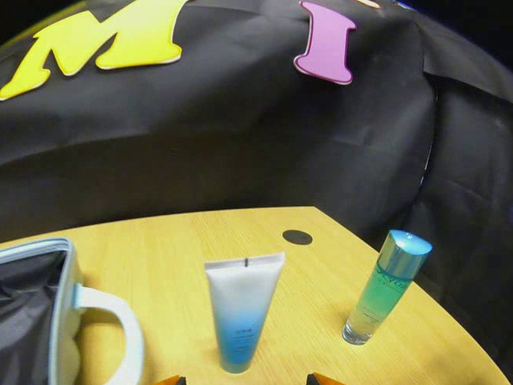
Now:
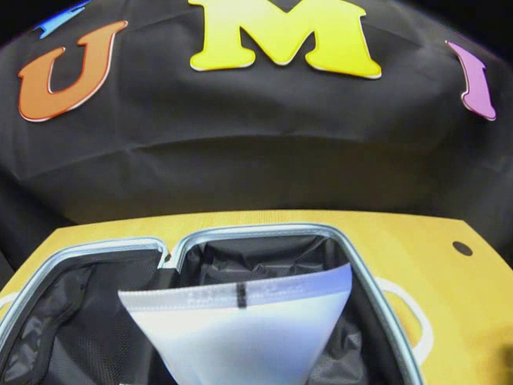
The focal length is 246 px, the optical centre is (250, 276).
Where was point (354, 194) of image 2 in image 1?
[150, 197]
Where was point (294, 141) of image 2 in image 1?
[74, 151]
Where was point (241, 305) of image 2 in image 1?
moved
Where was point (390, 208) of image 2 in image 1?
[204, 206]
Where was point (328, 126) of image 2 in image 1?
[108, 126]
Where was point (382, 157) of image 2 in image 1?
[178, 147]
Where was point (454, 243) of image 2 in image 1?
[286, 232]
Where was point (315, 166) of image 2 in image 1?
[98, 172]
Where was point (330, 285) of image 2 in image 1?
moved
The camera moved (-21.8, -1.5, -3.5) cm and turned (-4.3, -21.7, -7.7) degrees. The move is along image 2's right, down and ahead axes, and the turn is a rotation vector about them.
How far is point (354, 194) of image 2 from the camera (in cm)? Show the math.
In image 1: (150, 197)
Lens distortion: too large to triangulate
Estimated depth ≈ 46.6 cm
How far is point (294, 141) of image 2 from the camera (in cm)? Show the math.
In image 1: (74, 151)
Lens distortion: too large to triangulate
Estimated depth ≈ 38.1 cm
